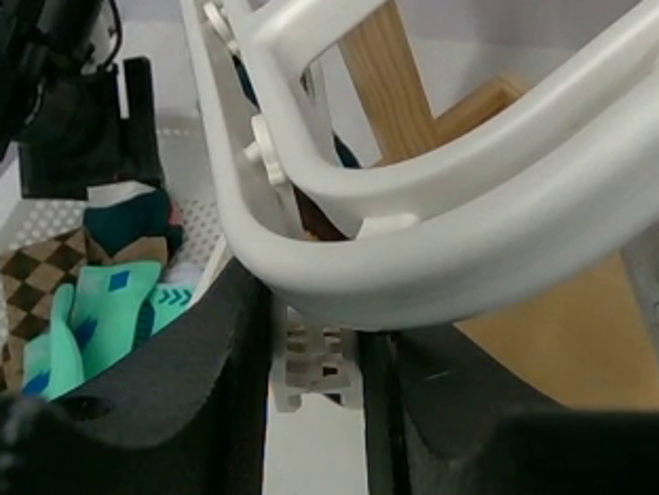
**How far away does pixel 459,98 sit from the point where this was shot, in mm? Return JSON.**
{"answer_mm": 772}

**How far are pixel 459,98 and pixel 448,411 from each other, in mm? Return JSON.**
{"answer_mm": 721}

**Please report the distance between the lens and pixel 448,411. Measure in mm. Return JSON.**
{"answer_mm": 77}

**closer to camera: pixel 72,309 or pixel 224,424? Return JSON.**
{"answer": "pixel 224,424"}

